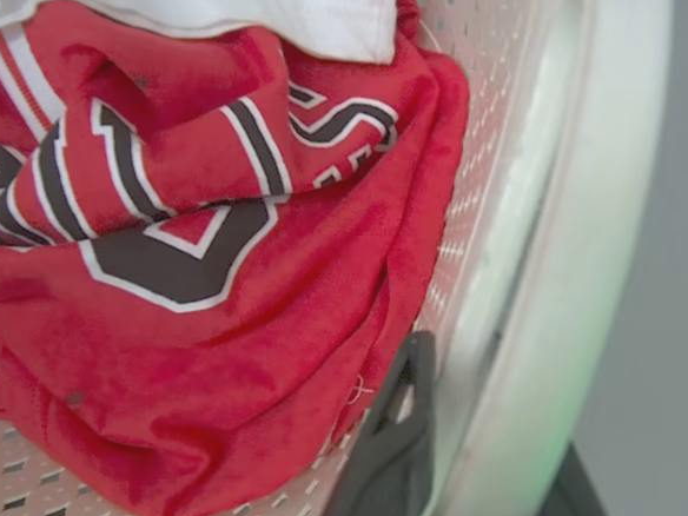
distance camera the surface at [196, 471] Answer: 18.9 cm
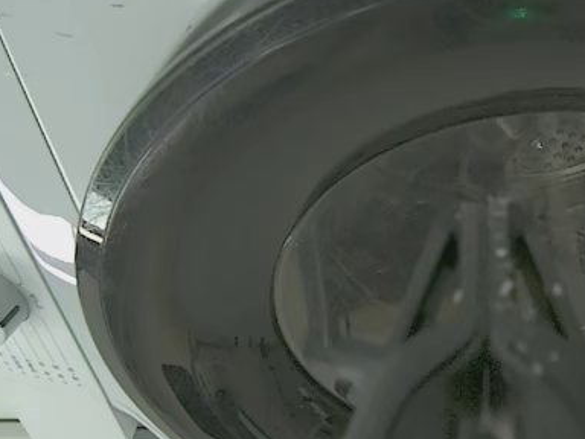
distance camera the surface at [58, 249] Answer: 45.6 cm
